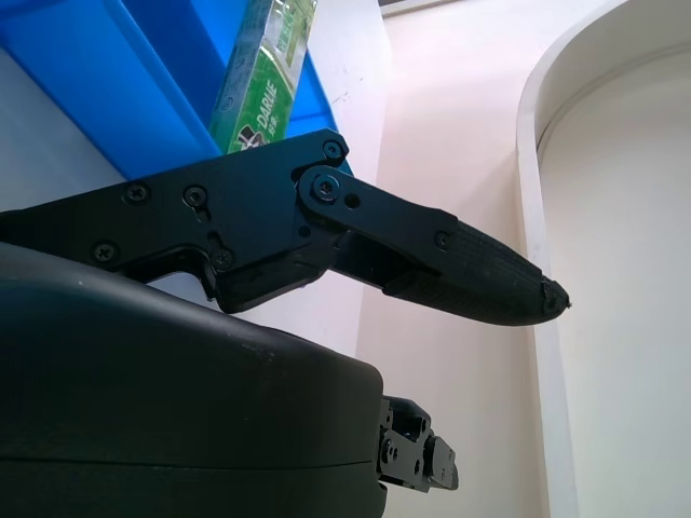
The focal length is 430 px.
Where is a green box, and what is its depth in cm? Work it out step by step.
Position in the image: (260, 92)
Edges: (228, 66), (297, 84)
Size in the image = √((297 − 228)² + (84 − 66)²) = 71 px
Actual size ≈ 4.1 cm
Distance = focal length × actual size / size in the image = 430 × 4.1 / 71 = 24.8 cm
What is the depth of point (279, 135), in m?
0.247
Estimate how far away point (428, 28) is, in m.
1.114
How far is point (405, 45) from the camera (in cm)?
111.8
